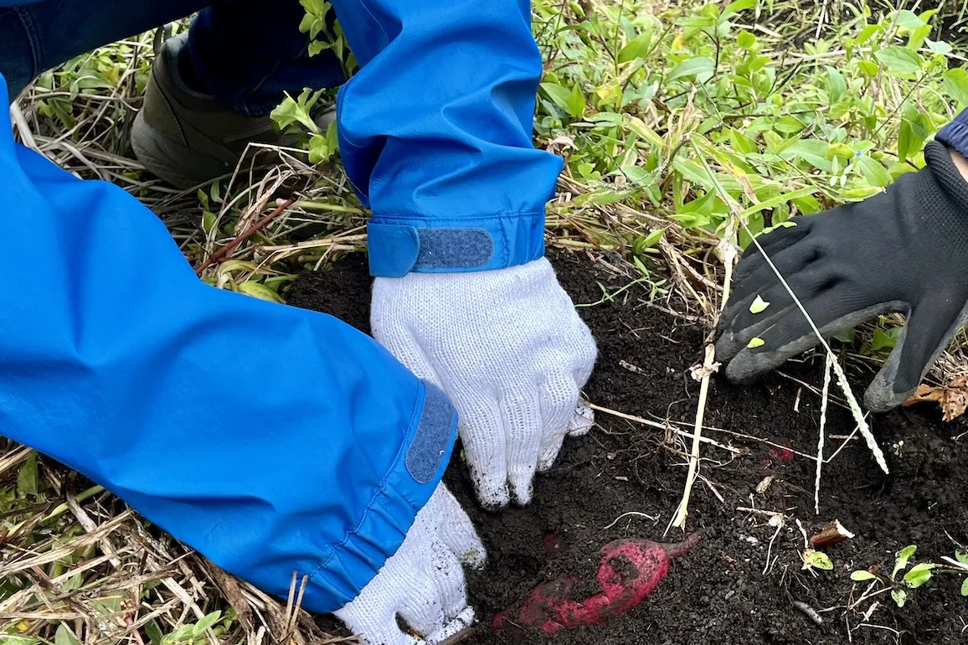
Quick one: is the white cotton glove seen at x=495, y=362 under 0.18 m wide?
Yes.
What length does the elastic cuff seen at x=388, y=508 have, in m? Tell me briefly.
Maybe 0.124 m.
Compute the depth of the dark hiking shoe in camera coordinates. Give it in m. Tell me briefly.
The depth is 0.939 m.
